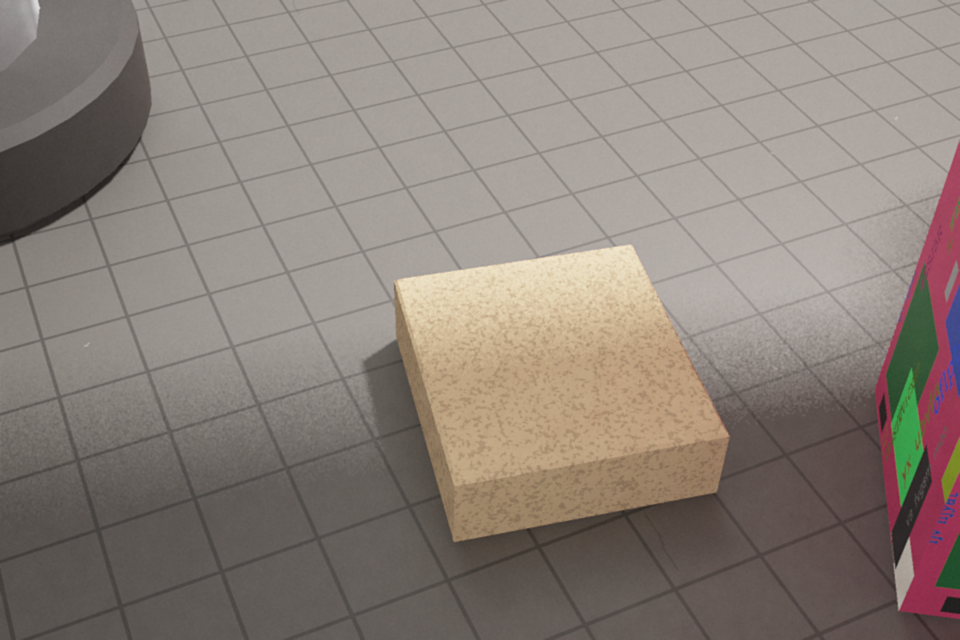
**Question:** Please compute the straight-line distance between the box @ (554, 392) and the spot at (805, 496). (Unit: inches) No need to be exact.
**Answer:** 3 inches

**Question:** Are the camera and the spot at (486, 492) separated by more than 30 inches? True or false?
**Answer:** False

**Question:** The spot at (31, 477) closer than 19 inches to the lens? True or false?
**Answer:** True

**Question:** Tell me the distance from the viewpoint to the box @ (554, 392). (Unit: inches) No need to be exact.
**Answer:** 12 inches

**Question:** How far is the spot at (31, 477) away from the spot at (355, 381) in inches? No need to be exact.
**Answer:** 3 inches

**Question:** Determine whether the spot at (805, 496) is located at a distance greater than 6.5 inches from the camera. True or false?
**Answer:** True

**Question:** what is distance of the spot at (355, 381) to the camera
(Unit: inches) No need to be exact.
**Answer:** 13 inches

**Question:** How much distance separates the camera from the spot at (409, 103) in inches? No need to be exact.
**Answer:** 17 inches

